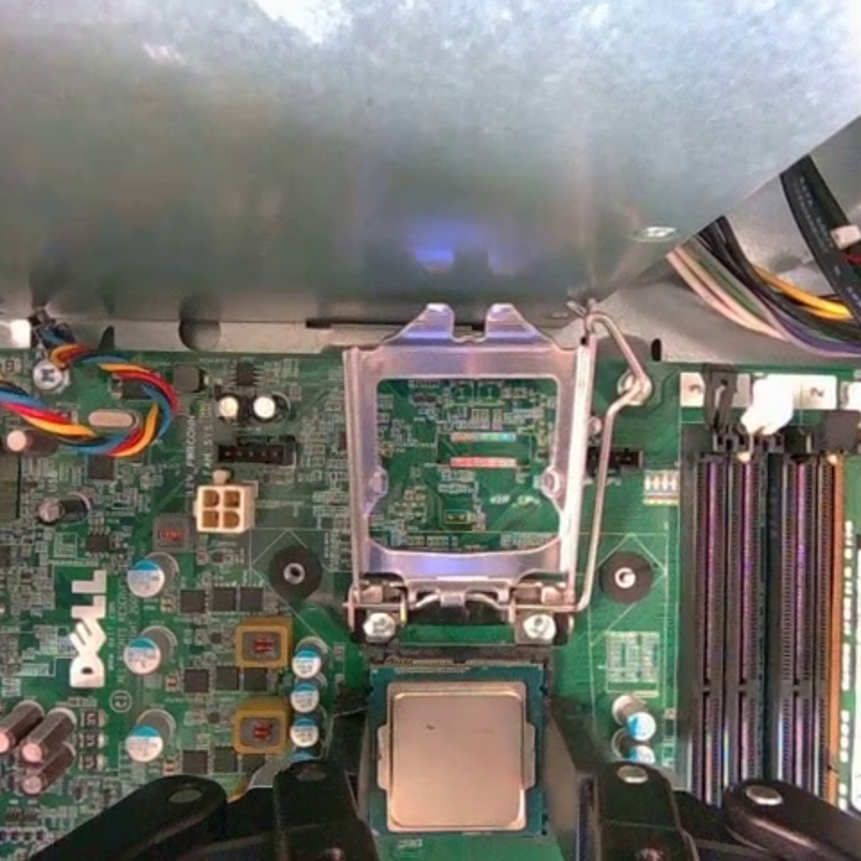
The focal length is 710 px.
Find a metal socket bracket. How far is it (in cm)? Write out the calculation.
Location: (513, 350)
Edges: (350, 465), (584, 461)
Size in pixels = sqrt((584 - 350)^2 + (465 - 461)^2) = 234 px
True size ≈ 4.7 cm
Distance = focal length * true size / size in pixels = 710 * 4.7 / 234 = 14.3 cm
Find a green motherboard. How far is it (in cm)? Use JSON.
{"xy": [465, 443], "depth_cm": 16.2}
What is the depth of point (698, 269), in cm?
15.5
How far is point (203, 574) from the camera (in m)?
0.16
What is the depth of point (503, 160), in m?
0.07
